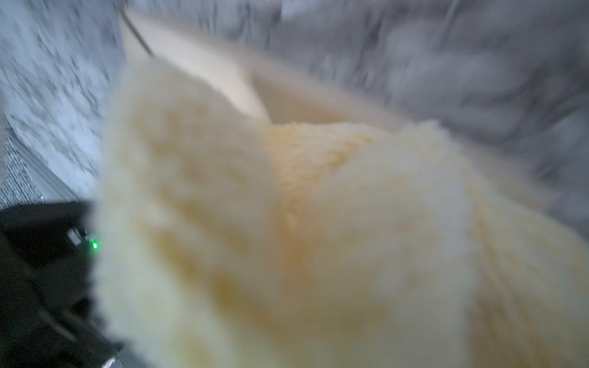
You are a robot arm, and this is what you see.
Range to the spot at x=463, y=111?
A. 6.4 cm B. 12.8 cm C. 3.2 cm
A
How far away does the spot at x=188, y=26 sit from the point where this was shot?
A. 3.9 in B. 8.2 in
A
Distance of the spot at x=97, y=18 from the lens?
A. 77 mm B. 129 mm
B
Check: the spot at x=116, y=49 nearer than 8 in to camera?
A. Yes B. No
A
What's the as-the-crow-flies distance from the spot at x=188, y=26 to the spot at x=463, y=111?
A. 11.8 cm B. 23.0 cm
A
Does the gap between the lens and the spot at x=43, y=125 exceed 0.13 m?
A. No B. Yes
B
